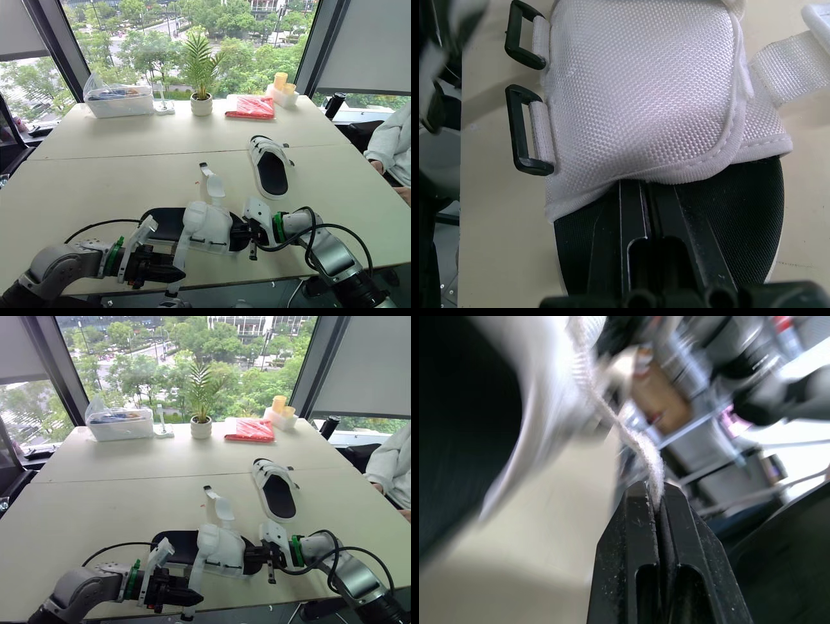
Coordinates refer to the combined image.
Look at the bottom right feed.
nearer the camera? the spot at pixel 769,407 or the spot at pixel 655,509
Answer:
the spot at pixel 655,509
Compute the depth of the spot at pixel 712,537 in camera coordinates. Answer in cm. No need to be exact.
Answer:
7 centimeters
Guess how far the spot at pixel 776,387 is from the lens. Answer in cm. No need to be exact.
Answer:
28 centimeters
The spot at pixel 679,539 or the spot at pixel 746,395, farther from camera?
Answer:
the spot at pixel 746,395
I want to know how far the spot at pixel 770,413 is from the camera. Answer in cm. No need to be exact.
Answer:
29 centimeters
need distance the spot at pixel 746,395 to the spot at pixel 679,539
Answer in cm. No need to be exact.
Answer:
27 centimeters
